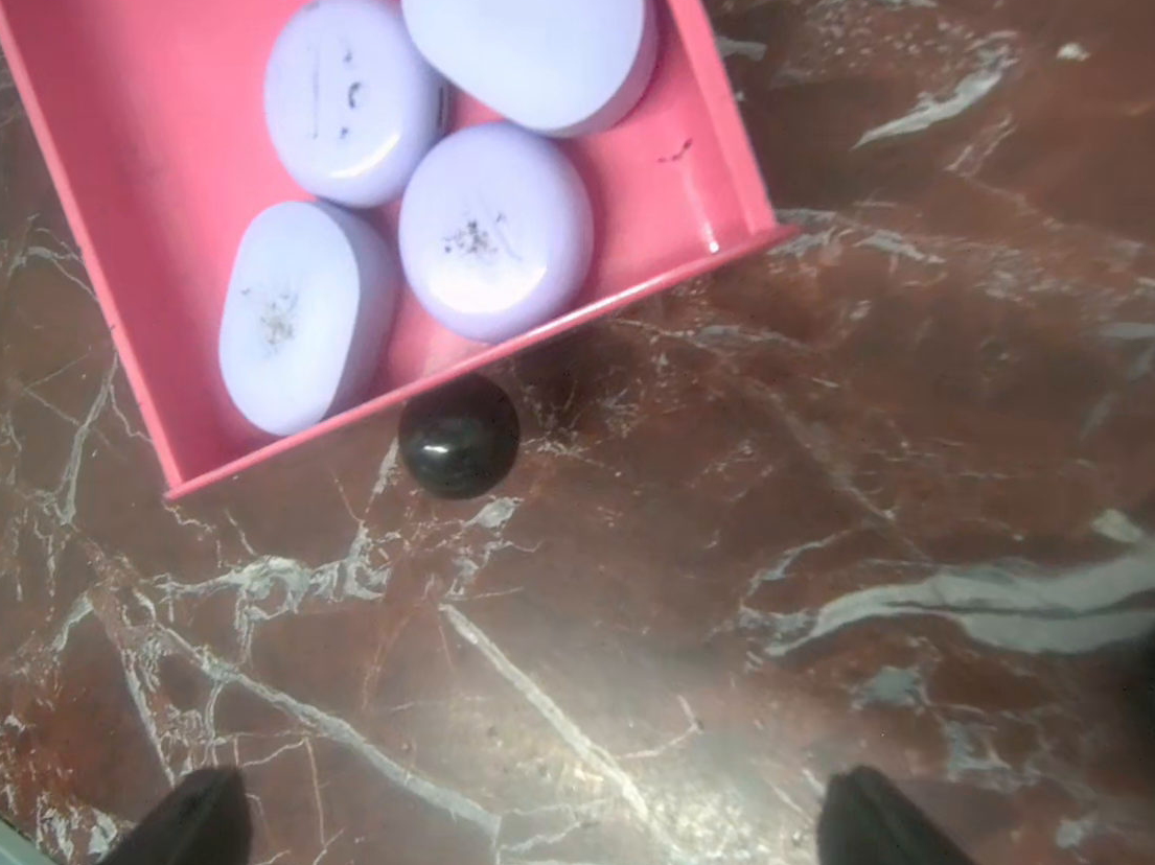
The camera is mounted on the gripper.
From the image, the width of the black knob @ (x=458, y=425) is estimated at 2.9 centimetres.
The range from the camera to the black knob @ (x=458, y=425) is 16.7 centimetres.
